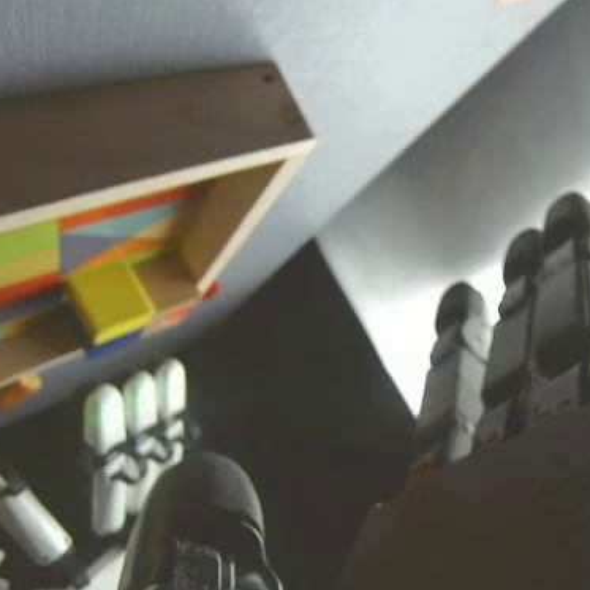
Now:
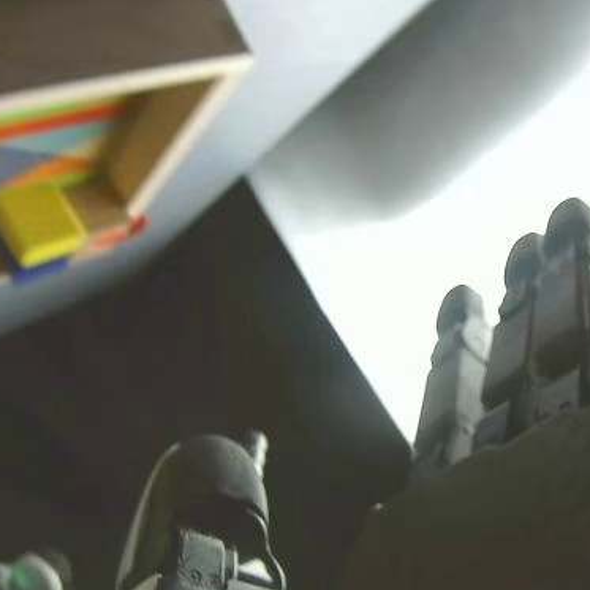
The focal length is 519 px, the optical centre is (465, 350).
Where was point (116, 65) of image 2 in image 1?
[175, 158]
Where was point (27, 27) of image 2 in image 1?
[86, 125]
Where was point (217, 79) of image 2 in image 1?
[280, 163]
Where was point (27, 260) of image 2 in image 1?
[99, 338]
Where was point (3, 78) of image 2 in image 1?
[59, 178]
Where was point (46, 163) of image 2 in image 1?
[119, 244]
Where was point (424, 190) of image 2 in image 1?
[488, 248]
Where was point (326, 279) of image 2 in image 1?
[390, 335]
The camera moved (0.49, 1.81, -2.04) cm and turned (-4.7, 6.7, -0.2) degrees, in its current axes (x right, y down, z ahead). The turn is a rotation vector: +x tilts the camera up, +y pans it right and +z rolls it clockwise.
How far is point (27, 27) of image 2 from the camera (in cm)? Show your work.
In image 1: (86, 125)
Lens distortion: too large to triangulate
Estimated depth ≈ 14.0 cm
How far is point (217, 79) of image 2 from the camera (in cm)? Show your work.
In image 1: (280, 163)
Lens distortion: small
Corrected for the turn = (280, 163) rotated by (4.7, -6.7, 0.2) degrees = (201, 101)
Shift in y = 101 - 79 = 22 px
Pixels from centre = 101 - 350 = -249 px
Depth = (focal length · move down - pixels from centre · move ahead) / shift = (519 · 1.81 - (-249) · (-2.04)) / 22 = (939.39 - 507.96) / 22 = 431.43 / 22 = 19.6 cm
